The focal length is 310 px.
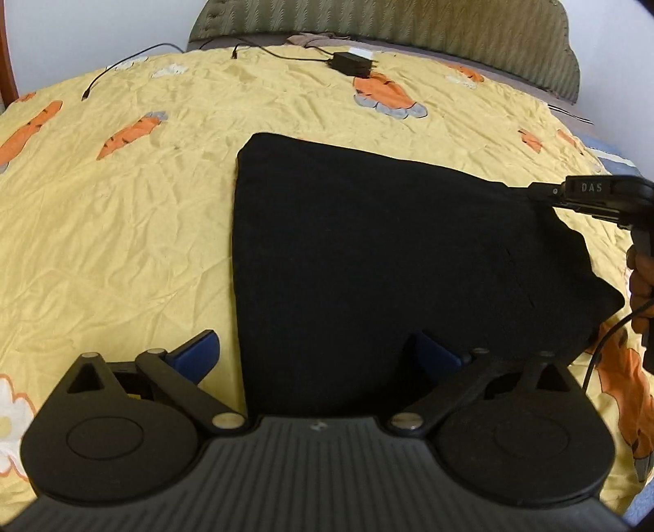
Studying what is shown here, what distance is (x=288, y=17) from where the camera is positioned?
75.9 centimetres

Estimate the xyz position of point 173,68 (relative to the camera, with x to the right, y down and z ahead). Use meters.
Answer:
(-0.261, -0.347, 0.426)

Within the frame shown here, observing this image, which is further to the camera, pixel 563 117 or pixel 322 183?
pixel 563 117

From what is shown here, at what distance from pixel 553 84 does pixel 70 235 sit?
2.09 m

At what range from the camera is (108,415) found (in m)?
0.05

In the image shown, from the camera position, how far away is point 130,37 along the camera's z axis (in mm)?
656

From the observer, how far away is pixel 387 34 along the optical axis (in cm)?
87.6

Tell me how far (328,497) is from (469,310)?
0.447 ft

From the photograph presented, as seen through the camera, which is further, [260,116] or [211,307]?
[260,116]

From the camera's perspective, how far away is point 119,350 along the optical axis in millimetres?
135

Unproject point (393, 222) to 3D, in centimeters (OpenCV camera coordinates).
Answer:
(4.9, -2.5, 19.7)

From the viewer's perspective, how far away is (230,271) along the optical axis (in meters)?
0.18

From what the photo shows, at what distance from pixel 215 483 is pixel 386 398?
0.324ft

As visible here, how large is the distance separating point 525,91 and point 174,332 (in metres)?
1.46

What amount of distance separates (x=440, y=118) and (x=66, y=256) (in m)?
0.45

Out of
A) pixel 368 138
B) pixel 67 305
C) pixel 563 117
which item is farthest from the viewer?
pixel 563 117

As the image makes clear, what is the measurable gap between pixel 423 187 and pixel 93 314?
244 mm

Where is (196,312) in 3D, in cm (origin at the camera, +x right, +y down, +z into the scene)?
(-6.7, 2.9, 15.8)

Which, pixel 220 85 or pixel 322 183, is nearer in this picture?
pixel 322 183

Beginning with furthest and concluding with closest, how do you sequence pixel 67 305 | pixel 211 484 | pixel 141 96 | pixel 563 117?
pixel 563 117 → pixel 141 96 → pixel 67 305 → pixel 211 484

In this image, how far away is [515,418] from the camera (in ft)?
0.18

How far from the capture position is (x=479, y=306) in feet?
0.50

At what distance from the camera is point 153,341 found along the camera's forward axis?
0.469 ft
